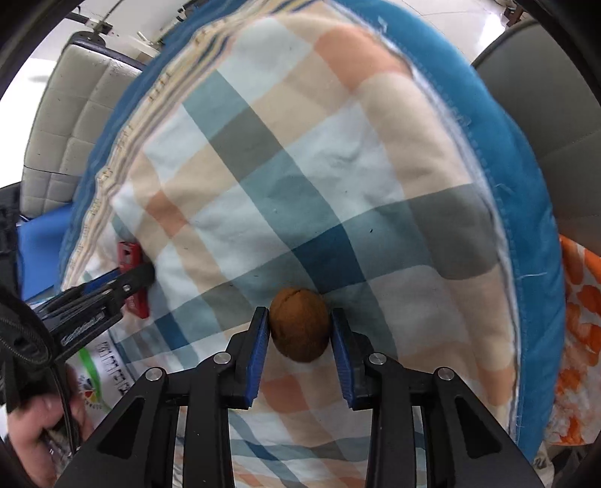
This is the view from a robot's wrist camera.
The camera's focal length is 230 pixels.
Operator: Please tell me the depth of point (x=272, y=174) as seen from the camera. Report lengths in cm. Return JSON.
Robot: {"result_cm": 10.6}
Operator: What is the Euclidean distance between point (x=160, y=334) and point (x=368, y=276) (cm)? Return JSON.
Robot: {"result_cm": 17.0}
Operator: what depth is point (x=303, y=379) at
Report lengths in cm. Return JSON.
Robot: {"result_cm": 12.7}
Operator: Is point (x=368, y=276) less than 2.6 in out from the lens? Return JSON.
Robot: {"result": false}
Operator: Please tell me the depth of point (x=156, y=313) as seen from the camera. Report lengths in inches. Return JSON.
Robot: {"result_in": 6.3}
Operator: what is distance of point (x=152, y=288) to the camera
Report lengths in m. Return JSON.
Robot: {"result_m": 0.156}
